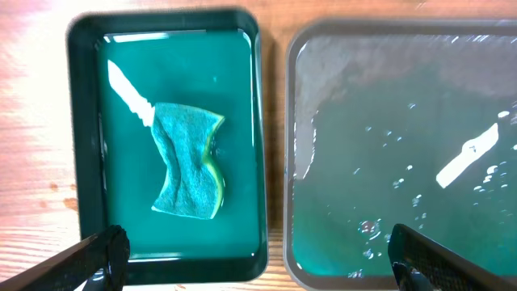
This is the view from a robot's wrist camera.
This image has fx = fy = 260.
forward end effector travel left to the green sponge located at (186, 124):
6.7 inches
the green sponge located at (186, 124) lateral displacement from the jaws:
2.8 inches to the left
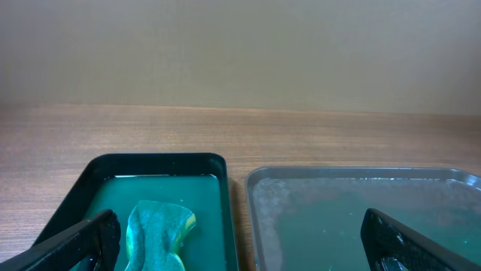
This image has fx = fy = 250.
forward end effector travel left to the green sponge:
4.8 inches
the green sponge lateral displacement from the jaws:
3.3 inches to the left
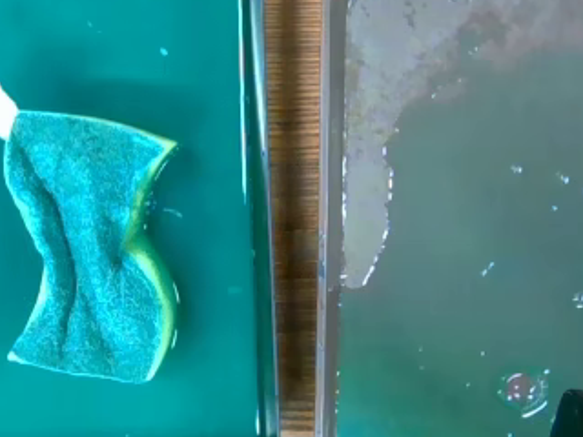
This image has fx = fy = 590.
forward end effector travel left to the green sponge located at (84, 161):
6.3 inches
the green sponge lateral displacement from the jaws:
2.8 inches to the left
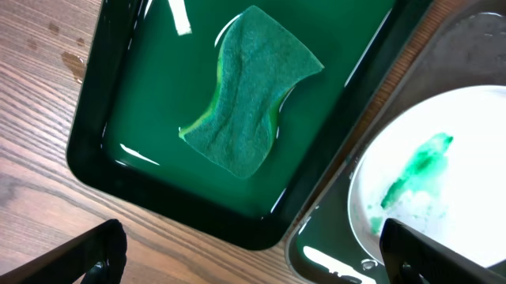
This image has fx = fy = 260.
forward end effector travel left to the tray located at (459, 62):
5.5 inches
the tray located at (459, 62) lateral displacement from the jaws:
6.5 inches to the right
